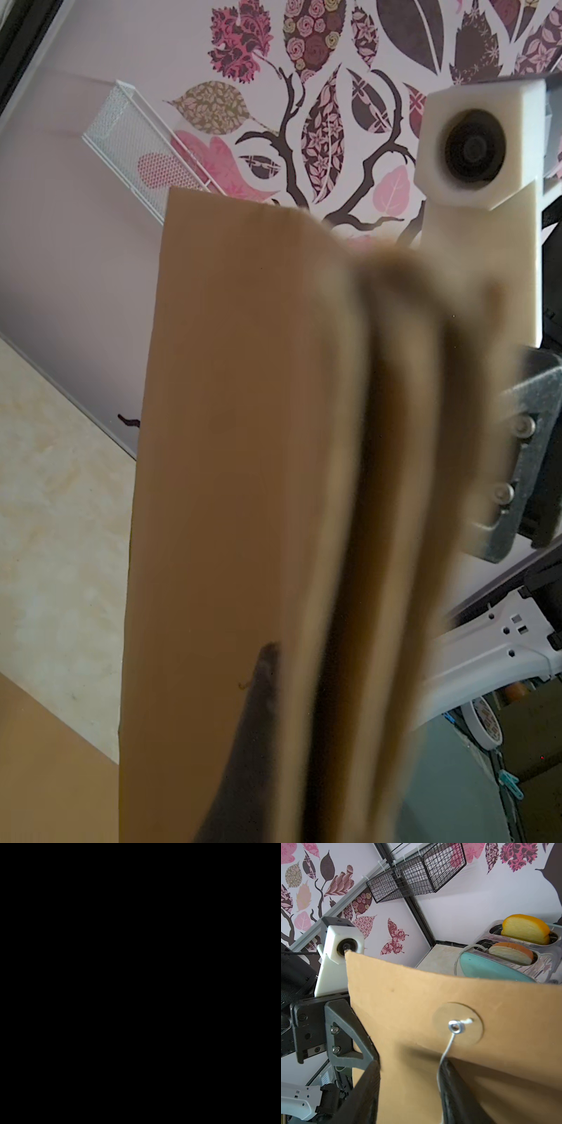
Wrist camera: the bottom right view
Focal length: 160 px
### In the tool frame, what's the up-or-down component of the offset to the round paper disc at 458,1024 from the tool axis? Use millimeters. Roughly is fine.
Up: 35 millimetres

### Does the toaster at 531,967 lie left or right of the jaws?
Right

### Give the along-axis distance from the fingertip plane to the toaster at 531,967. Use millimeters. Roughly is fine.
Around 229 millimetres

